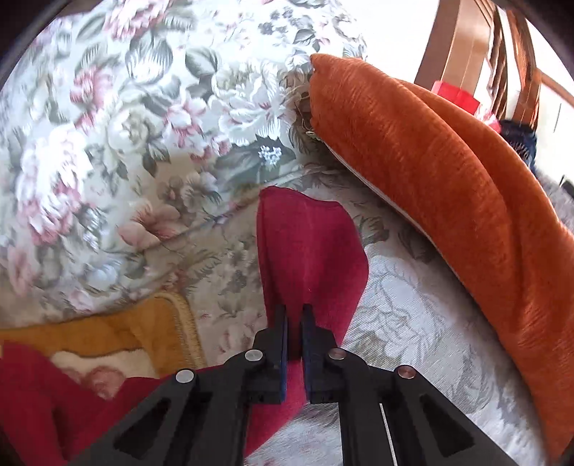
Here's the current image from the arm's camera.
Question: Estimate, in the real 3D scene, the distance from the spot at pixel (252, 114) to the orange cushion at (449, 186). No need to be exact. If something is missing from the image, reply missing.
Answer: 223 mm

